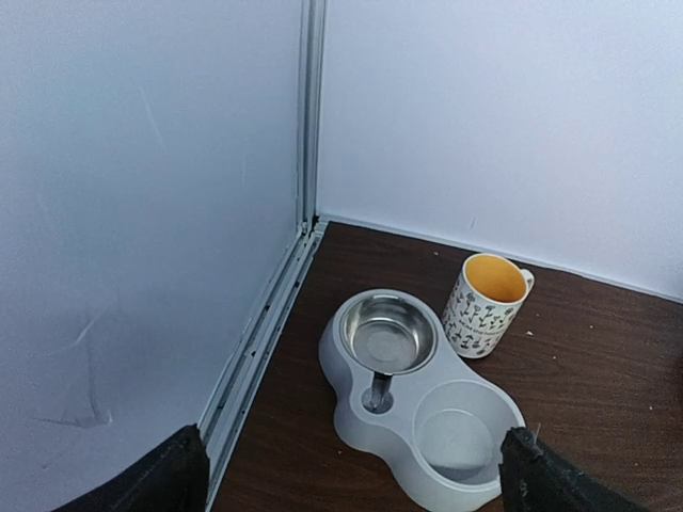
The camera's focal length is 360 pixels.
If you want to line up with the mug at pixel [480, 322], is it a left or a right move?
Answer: right
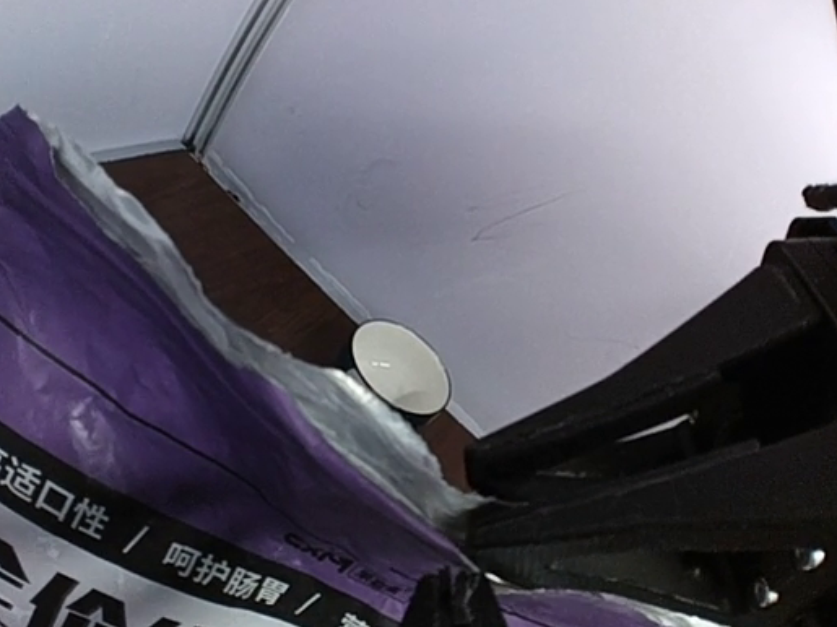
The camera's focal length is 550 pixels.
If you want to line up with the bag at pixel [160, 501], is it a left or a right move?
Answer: left
